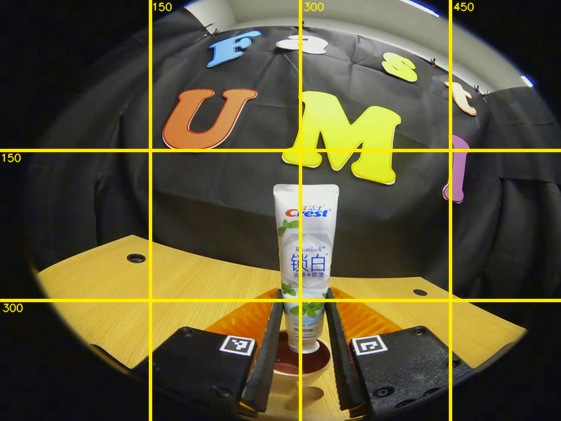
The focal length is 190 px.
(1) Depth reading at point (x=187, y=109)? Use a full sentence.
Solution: Looking through the camera, point (x=187, y=109) is about 47.5cm away.
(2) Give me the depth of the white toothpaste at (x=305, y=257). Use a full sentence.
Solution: The white toothpaste at (x=305, y=257) sits 11.6cm from the camera.
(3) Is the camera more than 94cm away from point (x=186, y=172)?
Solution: no
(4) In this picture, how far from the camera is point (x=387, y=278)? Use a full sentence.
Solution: Seen from the camera, point (x=387, y=278) lies at a depth of 53.3cm.
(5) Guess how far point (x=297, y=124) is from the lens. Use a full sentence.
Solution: The distance between the lens and point (x=297, y=124) is 46.6cm.
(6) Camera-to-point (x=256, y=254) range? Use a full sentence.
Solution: The picture puts point (x=256, y=254) at a depth of 50.8cm.
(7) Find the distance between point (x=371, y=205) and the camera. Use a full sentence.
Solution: Along the camera's viewing axis, point (x=371, y=205) is 47.2cm out.
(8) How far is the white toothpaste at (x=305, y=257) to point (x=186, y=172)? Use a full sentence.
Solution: The direct distance between the white toothpaste at (x=305, y=257) and point (x=186, y=172) works out to 48.5cm.
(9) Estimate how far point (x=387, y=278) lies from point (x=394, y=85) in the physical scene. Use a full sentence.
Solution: From point (x=394, y=85) to point (x=387, y=278) it is 82.1cm.
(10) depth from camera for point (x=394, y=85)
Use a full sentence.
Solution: The camera depth at point (x=394, y=85) is 44.7cm.
